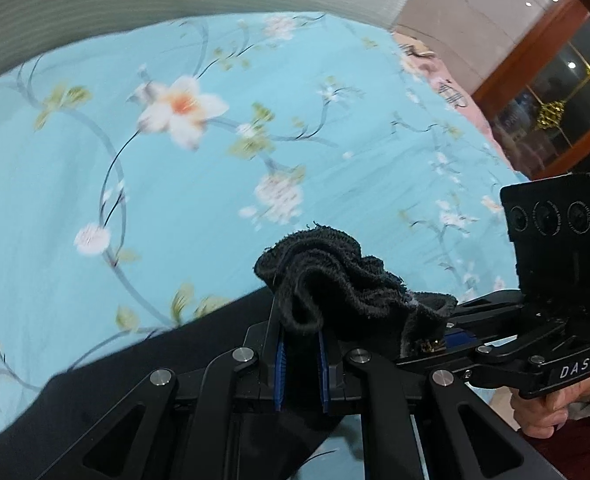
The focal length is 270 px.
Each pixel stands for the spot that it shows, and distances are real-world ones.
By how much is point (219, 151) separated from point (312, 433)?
0.261 m

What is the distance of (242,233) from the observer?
22.0cm

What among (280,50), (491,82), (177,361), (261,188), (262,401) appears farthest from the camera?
(491,82)

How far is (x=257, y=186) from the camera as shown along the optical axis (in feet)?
0.788

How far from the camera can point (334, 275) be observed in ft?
0.291

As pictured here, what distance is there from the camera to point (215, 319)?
0.614ft

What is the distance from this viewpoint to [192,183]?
8.58 inches

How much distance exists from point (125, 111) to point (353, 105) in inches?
12.26

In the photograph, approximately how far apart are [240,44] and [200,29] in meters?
0.068

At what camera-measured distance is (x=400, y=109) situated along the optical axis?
424mm

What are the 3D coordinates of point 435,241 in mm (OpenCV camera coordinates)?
(168, 2, 293)

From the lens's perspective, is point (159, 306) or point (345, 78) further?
point (345, 78)

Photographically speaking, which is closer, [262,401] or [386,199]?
[262,401]

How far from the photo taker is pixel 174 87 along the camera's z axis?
10.21 inches

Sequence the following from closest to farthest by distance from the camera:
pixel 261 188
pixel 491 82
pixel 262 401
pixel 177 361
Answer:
pixel 262 401 → pixel 177 361 → pixel 261 188 → pixel 491 82

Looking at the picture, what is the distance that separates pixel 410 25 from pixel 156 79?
1.491m

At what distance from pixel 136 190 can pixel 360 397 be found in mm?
220

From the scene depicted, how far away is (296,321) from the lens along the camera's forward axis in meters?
0.092

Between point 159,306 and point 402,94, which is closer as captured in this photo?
point 159,306

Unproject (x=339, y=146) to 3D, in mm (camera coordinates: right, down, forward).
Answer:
(53, -112, 309)

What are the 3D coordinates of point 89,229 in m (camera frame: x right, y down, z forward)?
(-0.172, -0.007, 0.178)

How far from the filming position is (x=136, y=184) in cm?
20.0

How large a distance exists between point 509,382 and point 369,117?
0.382 metres
